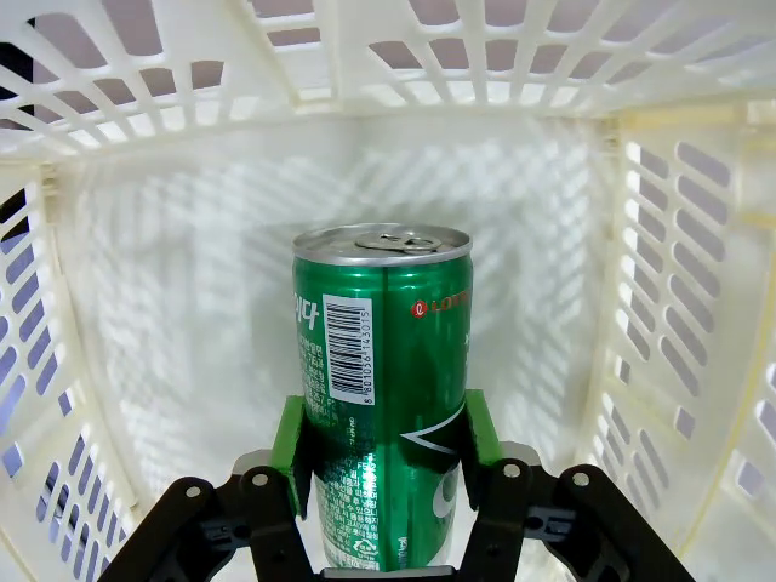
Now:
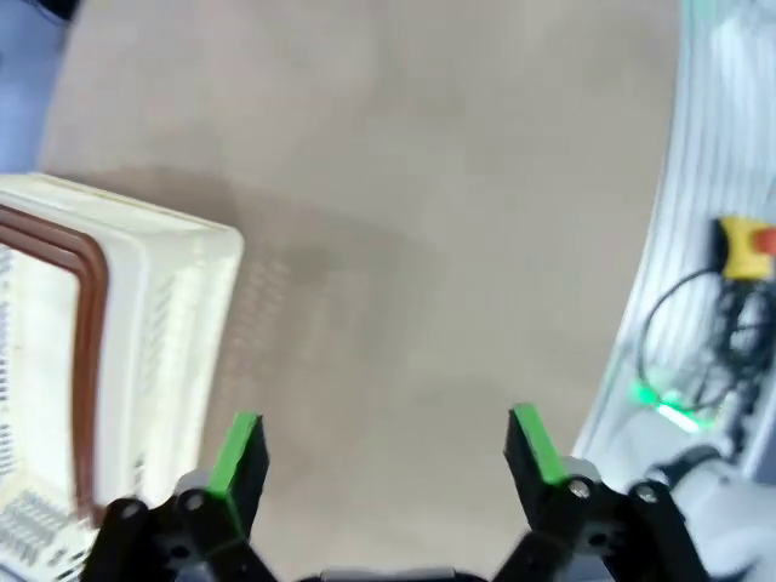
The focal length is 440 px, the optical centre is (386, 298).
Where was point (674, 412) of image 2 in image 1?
out of view
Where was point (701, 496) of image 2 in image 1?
out of view
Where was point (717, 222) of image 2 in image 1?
out of view
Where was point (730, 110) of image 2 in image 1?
out of view
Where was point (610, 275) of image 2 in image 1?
out of view
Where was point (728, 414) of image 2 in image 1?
out of view
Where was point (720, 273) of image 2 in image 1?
out of view
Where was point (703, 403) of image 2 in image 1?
out of view
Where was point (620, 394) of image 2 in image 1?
out of view
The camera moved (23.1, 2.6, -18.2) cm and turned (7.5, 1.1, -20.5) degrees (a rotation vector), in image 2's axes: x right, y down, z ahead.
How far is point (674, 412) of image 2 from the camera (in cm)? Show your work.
In image 1: out of view, so can't triangulate
Estimated depth ≈ 48.3 cm
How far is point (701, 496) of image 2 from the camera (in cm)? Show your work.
In image 1: out of view, so can't triangulate
Estimated depth ≈ 35.5 cm
